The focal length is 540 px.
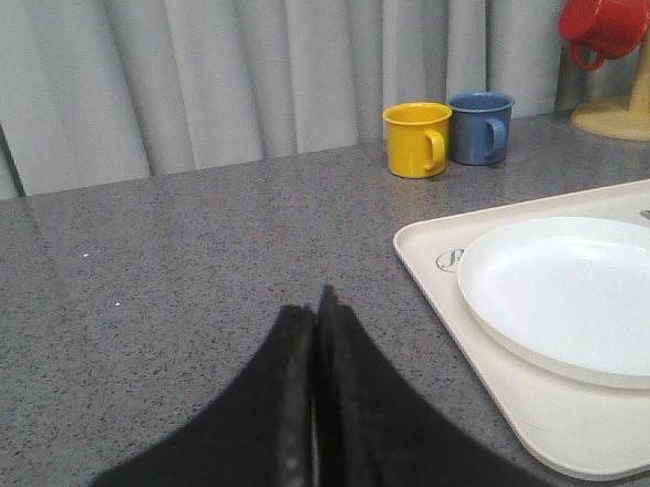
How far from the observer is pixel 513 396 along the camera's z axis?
0.332 metres

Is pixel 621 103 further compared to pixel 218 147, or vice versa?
pixel 621 103

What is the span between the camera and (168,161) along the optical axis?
70.5cm

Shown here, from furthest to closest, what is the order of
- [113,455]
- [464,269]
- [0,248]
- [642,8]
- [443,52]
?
[443,52]
[642,8]
[0,248]
[464,269]
[113,455]

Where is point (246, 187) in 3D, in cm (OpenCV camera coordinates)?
(-9.4, -6.7, 64.6)

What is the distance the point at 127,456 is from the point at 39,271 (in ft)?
0.878

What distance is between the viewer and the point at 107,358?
1.300 feet

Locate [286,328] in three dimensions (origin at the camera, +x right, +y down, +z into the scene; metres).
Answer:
(-0.008, 0.017, 0.108)

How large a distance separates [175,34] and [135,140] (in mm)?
139

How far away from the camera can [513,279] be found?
43.3cm

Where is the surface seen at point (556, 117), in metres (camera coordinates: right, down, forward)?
(0.325, -0.177, 0.766)

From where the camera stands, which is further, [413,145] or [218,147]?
[218,147]

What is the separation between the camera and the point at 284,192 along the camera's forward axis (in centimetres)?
62.7

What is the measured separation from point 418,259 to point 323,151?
1.005 ft

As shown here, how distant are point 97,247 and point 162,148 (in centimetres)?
19.7

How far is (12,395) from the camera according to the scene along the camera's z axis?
0.372 m

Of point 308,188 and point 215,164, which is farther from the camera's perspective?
point 215,164

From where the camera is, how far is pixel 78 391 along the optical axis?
1.213 ft

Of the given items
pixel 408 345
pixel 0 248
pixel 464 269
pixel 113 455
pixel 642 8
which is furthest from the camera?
pixel 642 8

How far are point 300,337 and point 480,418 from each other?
0.829 ft

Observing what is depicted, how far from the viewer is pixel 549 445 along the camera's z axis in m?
0.300

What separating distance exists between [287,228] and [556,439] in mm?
318

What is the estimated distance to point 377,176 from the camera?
0.642 metres
